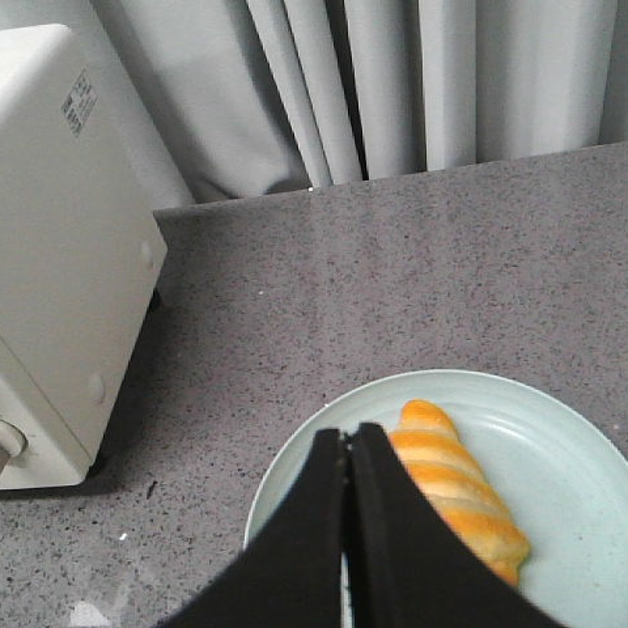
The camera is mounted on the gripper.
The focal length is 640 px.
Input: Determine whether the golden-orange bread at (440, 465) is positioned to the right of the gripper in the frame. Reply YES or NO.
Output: YES
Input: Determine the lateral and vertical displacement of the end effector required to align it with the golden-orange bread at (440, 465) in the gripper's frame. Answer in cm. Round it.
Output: right 4 cm and down 12 cm
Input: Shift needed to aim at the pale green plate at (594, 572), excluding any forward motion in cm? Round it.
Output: right 11 cm and down 16 cm
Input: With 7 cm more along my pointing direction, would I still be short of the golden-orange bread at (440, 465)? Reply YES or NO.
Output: YES
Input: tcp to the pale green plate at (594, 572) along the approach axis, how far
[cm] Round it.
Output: about 14 cm
